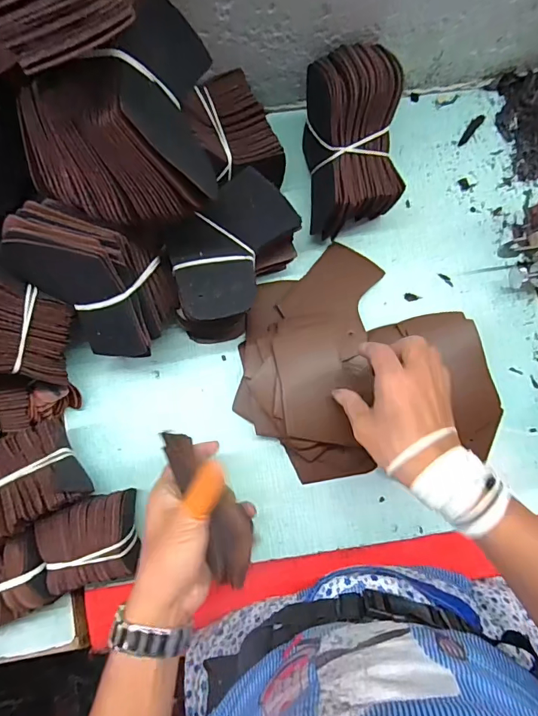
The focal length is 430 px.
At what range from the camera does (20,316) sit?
36.5cm

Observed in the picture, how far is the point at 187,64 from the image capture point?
31.7cm

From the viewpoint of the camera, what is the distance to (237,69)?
1.353 ft

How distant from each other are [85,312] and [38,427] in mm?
116

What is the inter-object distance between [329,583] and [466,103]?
0.530 metres

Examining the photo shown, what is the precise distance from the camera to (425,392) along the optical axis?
331 millimetres

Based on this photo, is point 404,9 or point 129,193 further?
point 404,9

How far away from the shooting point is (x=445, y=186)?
48.2 centimetres

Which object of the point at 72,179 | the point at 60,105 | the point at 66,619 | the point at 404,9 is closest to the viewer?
the point at 60,105

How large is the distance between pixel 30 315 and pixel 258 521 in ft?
0.975

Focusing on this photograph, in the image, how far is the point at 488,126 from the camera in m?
0.487

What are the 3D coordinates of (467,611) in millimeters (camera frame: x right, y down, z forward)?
(165, 210, 354)

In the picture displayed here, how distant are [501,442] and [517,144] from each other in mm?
336

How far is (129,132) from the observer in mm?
271

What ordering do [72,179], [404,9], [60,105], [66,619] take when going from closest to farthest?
[60,105]
[72,179]
[404,9]
[66,619]

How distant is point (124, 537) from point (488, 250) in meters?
0.482

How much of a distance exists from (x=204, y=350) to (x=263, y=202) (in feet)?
0.542

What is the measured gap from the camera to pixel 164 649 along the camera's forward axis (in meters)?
0.304

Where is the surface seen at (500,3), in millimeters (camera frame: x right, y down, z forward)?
(207, -318, 384)

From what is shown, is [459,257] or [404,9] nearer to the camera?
[404,9]

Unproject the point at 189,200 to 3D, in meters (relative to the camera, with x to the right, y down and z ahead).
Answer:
(-0.058, -0.114, 0.310)

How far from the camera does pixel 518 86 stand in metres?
0.486

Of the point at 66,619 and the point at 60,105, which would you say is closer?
the point at 60,105
